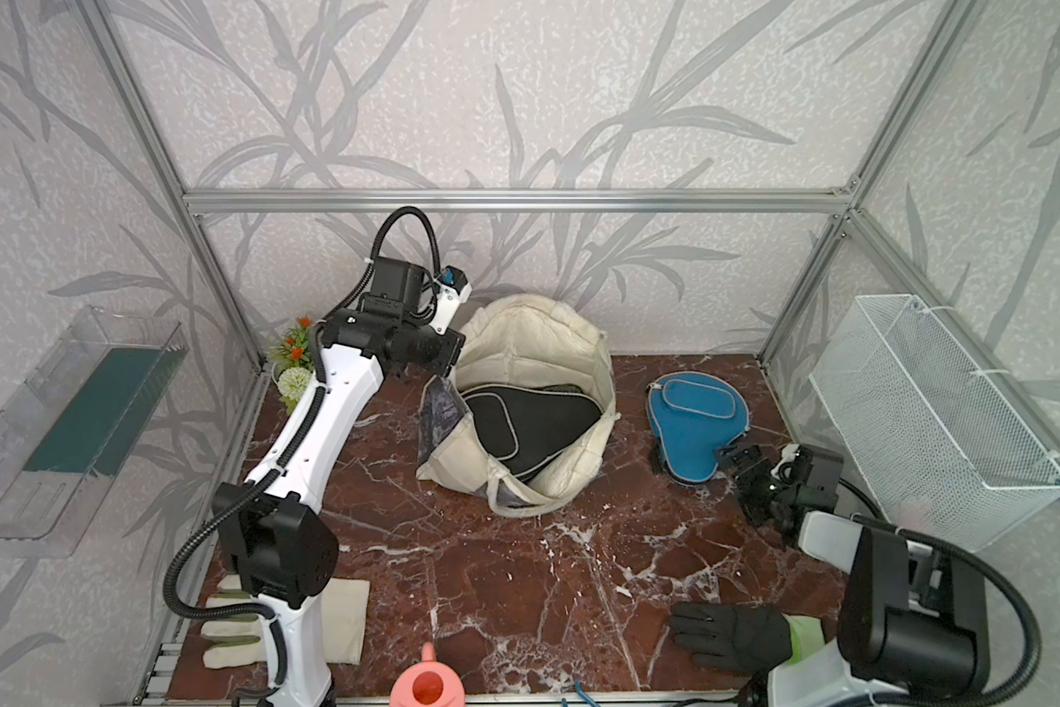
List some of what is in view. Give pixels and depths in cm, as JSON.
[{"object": "white wire mesh basket", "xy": [953, 463], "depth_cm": 63.7}]
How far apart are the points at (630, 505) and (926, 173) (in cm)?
70.6
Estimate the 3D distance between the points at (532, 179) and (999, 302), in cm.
70.4
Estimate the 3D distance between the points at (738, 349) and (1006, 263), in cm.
56.9
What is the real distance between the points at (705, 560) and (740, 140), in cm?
71.8
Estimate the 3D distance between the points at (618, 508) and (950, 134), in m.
0.763
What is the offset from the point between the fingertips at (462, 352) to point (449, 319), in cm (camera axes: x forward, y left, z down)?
-9.9, 1.2, -3.7
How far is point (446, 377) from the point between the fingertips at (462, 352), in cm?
11.2
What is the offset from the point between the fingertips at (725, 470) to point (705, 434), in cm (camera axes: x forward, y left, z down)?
10.4, -0.5, -5.8
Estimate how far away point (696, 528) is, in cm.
96.4
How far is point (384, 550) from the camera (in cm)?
93.4
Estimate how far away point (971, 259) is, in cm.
75.6
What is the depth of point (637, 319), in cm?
121.0
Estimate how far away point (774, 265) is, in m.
1.097
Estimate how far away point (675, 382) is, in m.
1.126
